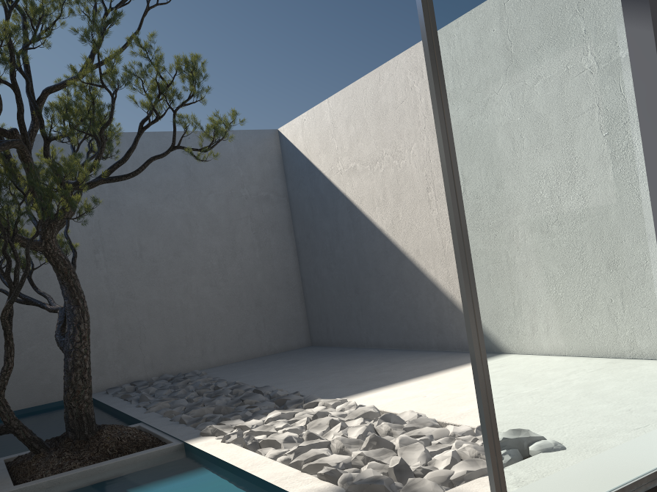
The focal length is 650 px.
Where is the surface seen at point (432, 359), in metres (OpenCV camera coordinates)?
(0.89, 0.98, 5.53)

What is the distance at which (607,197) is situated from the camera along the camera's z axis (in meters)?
2.16

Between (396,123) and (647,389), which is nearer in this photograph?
(647,389)

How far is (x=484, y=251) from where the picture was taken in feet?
6.12

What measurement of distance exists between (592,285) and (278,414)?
2465 millimetres

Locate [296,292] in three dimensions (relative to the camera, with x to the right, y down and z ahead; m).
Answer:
(-0.40, 0.58, 8.11)

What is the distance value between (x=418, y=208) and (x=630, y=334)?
392 cm

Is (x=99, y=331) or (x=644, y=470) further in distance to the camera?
(x=99, y=331)

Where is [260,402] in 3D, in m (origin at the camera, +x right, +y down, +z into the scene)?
(-0.50, 1.15, 4.75)

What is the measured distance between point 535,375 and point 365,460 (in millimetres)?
1181

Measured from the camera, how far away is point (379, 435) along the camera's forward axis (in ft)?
11.0

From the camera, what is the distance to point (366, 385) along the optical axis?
4810 millimetres

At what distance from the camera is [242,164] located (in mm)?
7943

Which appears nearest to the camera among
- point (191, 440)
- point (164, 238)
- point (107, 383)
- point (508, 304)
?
point (508, 304)

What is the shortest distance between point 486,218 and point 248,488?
5.90ft

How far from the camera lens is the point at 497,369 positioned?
1841 mm

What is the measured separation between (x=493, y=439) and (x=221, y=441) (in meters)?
2.29

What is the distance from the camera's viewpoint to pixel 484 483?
7.86 ft

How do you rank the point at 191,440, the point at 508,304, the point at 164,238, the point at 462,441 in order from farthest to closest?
the point at 164,238 → the point at 191,440 → the point at 462,441 → the point at 508,304

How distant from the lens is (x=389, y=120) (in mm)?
6255

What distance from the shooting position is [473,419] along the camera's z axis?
335 centimetres

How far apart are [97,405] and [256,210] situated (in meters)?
2.94

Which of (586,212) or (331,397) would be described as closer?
(586,212)
